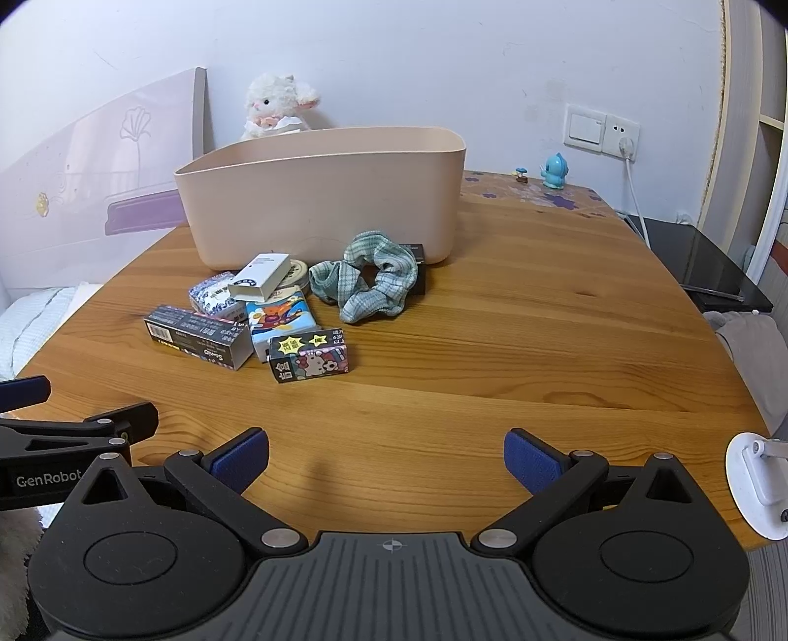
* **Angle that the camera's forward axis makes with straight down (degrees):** 54
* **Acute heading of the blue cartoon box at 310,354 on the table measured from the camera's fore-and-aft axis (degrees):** 78
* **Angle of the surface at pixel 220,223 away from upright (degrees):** 5
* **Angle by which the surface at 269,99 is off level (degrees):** 75
